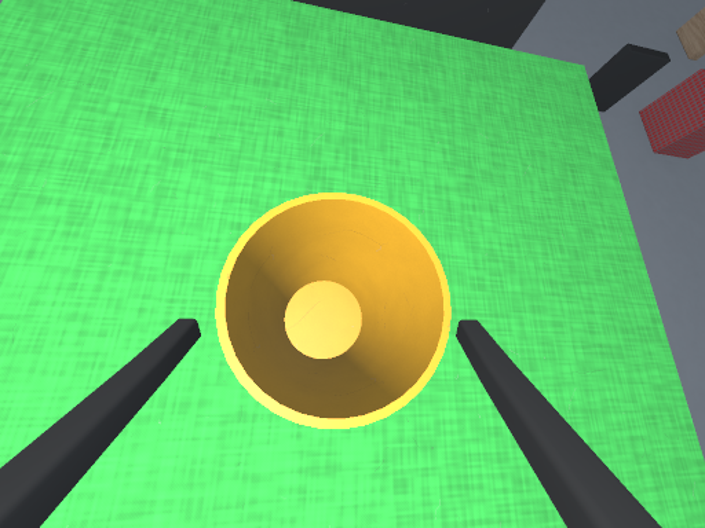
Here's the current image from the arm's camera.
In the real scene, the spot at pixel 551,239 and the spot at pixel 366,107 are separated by 21.6 centimetres, point to point.
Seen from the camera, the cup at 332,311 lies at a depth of 19.2 centimetres.
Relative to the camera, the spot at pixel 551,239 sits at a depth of 25.0 centimetres.
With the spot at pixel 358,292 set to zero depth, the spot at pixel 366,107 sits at 6.9 centimetres.
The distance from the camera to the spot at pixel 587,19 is 167.2 centimetres.
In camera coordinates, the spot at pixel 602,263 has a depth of 25.2 centimetres.
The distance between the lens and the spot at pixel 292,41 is 26.4 centimetres.
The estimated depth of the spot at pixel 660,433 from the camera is 21.3 centimetres.
